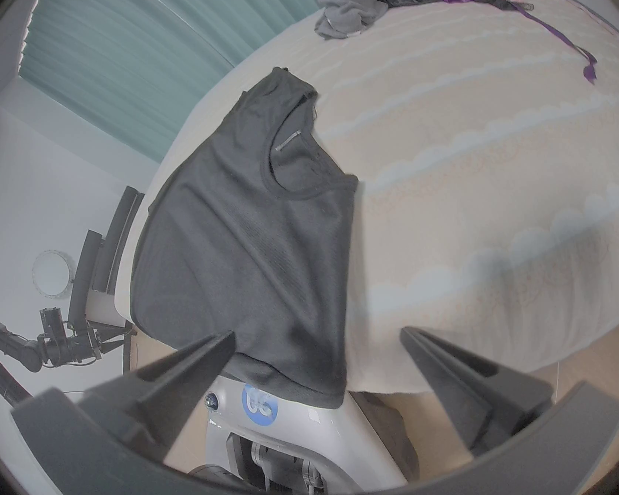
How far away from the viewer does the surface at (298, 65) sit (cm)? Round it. 27 centimetres
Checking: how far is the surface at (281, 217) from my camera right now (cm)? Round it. 16 centimetres
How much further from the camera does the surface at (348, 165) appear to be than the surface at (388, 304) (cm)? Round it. 4 centimetres
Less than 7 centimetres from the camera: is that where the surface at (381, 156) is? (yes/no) No
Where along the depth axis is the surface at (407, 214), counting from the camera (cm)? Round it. 11 centimetres
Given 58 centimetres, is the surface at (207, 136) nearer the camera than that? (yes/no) Yes
